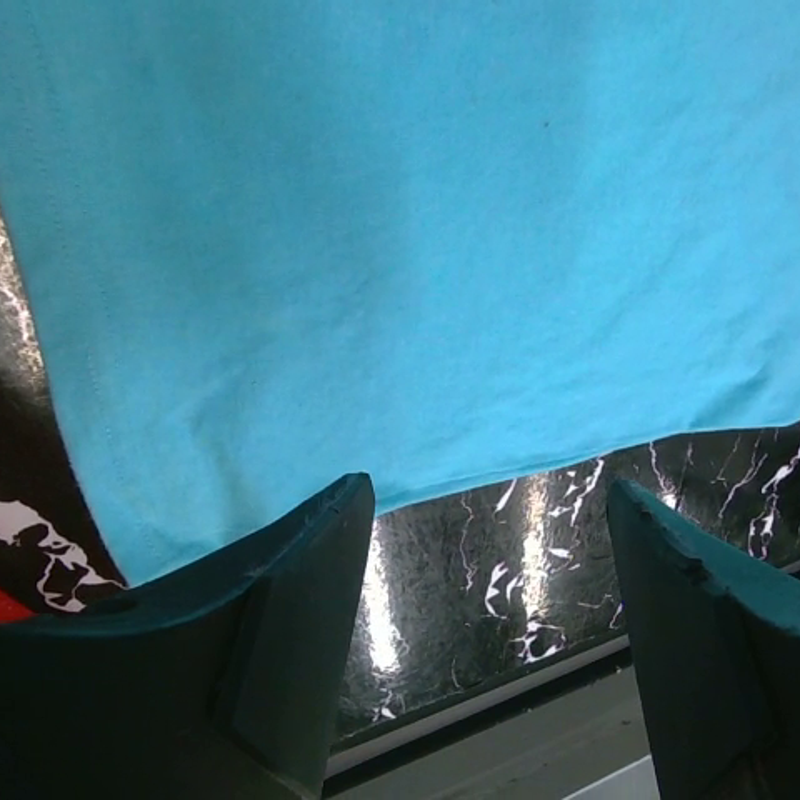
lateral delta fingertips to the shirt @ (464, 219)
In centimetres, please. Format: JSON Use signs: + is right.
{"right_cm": -0.9}
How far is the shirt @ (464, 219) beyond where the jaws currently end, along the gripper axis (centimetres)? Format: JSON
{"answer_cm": 9.5}
